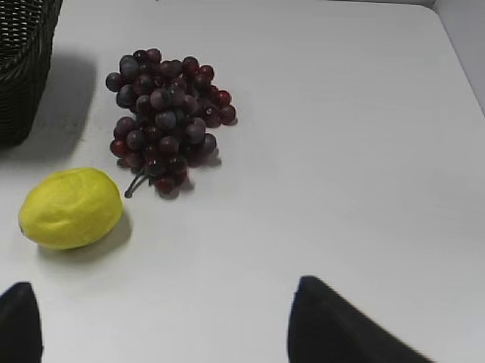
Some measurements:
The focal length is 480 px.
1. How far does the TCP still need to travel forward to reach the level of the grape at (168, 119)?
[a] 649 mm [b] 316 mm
[b]
